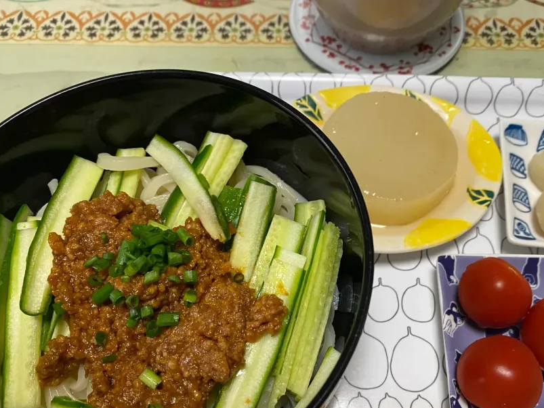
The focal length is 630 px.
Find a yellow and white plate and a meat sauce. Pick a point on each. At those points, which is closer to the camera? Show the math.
Yellow and white plate: at (463, 188), depth ~ 31.4 cm
Meat sauce: at (132, 348), depth ~ 21.8 cm
Depths: 21.8 < 31.4
Closer: meat sauce
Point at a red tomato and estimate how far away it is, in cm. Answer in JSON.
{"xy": [500, 377], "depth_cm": 25.4}
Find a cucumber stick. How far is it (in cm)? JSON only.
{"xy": [301, 307], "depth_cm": 22.7}
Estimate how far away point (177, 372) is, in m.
0.213
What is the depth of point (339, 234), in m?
0.241
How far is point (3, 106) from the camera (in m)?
0.352
